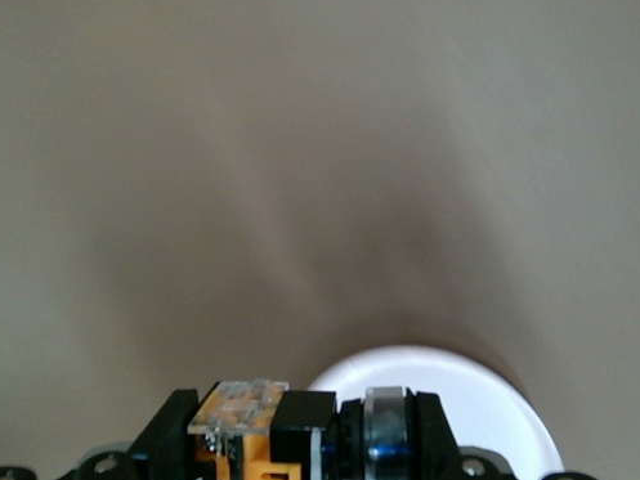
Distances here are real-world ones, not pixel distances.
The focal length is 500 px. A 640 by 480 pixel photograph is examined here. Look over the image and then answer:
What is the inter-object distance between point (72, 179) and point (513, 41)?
334 millimetres

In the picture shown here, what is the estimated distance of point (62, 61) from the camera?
1.251ft

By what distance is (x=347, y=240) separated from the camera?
343mm

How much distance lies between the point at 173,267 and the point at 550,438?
11.28 inches

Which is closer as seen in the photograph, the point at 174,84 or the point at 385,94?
the point at 385,94

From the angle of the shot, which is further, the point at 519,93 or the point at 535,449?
the point at 535,449

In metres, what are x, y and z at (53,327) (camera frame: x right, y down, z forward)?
(-0.222, 0.073, 0.423)

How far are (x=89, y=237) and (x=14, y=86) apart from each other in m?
0.131

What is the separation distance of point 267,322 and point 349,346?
6.3 cm

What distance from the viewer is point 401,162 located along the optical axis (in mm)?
325

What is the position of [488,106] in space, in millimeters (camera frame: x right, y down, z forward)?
(105, -84, 305)

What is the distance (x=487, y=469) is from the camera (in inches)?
4.27

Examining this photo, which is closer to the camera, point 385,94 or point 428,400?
point 428,400

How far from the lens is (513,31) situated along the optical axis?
294mm

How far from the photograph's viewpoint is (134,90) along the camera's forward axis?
36.9cm

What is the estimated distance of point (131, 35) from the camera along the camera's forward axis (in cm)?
36.3

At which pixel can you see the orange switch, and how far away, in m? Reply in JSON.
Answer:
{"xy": [292, 454], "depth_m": 0.129}

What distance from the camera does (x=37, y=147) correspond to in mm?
399
